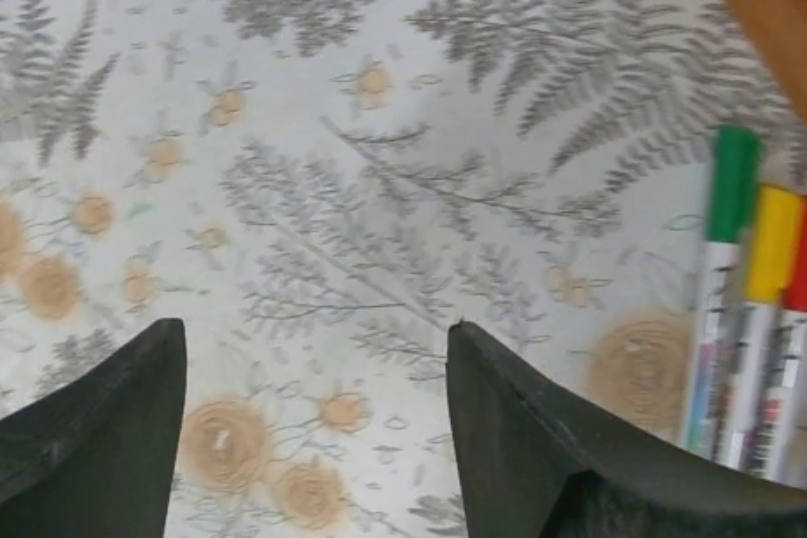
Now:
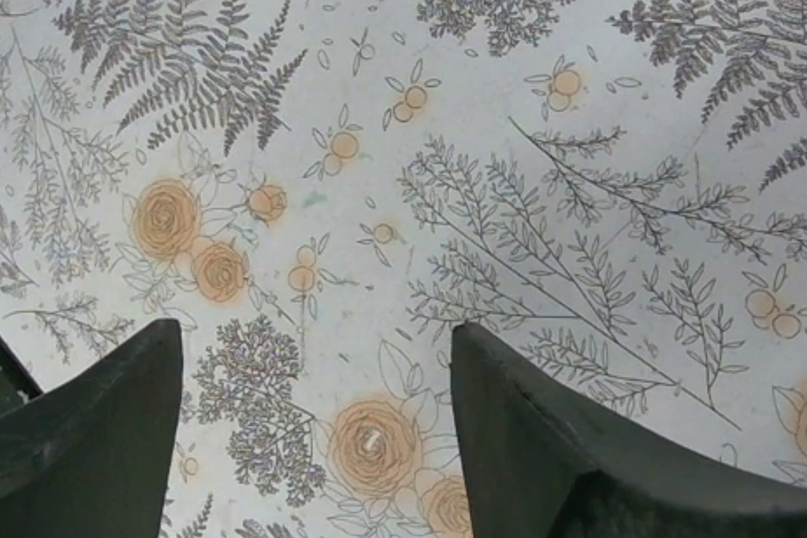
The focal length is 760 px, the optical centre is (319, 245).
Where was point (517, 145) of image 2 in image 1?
[333, 144]
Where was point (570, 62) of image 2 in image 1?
[375, 60]
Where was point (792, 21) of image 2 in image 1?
[566, 19]
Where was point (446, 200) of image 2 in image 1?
[269, 201]
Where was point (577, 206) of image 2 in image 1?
[391, 200]
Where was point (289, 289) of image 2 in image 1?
[123, 300]
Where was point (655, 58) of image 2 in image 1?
[451, 56]
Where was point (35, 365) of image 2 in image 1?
out of view
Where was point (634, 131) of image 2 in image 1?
[438, 126]
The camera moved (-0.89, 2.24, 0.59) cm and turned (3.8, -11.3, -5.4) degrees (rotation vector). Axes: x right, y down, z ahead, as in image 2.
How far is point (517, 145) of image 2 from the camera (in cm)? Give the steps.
Match in image 1: (333, 144)
Lens distortion: small
With the camera's turn undone = (333, 144) rotated by (-3.8, 11.3, 5.4) degrees = (492, 202)
Shift in y = 202 - 145 = 57 px
Pixels from centre = 202 - 245 = -43 px
Depth = (focal length × move down - pixels from centre × move ahead) / shift = (760 × 2.24 - (-43) × 0.59) / 57 = (1702.4 - (-25.37)) / 57 = 1727.77 / 57 = 30.3 cm
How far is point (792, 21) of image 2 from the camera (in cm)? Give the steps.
Match in image 1: (566, 19)
Lens distortion: small
With the camera's turn undone = (566, 19) rotated by (-3.8, 11.3, 5.4) degrees = (759, 88)
Shift in y = 88 - 21 = 67 px
Pixels from centre = 88 - 245 = -157 px
Depth = (focal length × move down - pixels from centre × move ahead) / shift = (760 × 2.24 - (-157) × 0.59) / 67 = (1702.4 - (-92.63)) / 67 = 1795.03 / 67 = 26.8 cm
